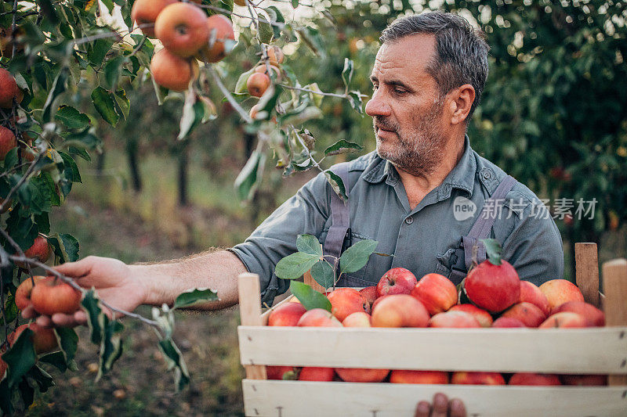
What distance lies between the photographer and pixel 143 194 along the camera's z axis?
8258 millimetres

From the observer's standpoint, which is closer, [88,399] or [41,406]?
[41,406]

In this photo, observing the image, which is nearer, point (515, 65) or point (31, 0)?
point (31, 0)

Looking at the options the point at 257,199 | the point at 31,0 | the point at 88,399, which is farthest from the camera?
the point at 257,199

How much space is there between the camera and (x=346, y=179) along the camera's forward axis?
1.87 metres

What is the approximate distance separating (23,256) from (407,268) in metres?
1.16

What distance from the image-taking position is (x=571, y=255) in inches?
113

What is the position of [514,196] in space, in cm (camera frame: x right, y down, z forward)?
(68, -4, 167)

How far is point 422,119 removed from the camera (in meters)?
1.69

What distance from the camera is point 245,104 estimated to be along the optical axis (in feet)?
17.7

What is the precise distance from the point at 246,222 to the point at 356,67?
3.46 m

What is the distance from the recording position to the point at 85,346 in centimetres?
354

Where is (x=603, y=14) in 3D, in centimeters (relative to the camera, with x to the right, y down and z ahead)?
(146, -98, 248)

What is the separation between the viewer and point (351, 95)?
113 cm

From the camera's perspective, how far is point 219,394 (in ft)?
9.80

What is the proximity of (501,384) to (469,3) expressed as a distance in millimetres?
2384

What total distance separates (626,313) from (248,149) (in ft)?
16.6

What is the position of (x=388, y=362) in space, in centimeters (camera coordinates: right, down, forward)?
(14, 29, 94)

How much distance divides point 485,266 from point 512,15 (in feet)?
6.73

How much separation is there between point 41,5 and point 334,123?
3.25 m

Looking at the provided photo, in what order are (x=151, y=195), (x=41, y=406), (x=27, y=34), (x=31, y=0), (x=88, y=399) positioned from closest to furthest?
(x=27, y=34), (x=31, y=0), (x=41, y=406), (x=88, y=399), (x=151, y=195)

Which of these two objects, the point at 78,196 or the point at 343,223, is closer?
the point at 343,223

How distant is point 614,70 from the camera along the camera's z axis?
260 cm
